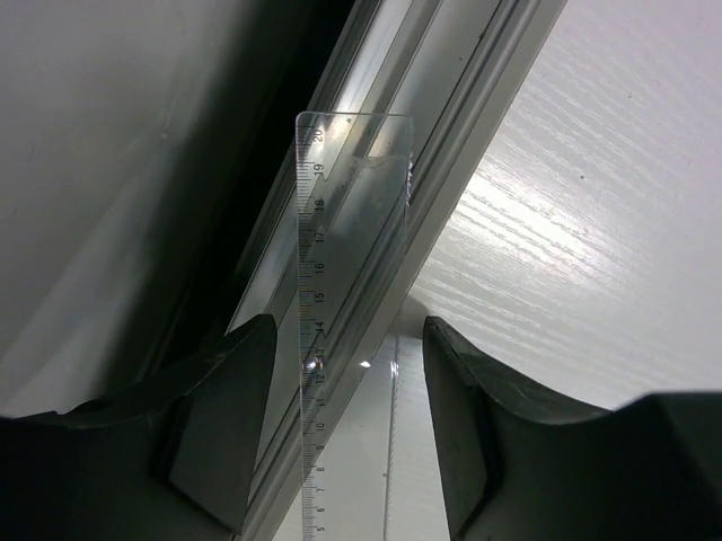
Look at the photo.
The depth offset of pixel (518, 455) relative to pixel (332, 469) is -109 millimeters.
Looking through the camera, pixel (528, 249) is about 149 millimeters away.
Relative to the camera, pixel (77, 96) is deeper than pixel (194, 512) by 40 millimeters.
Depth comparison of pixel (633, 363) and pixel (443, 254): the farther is pixel (633, 363).
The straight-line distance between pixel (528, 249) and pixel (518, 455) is 103 millimeters.
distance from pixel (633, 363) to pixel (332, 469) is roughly 124 millimeters
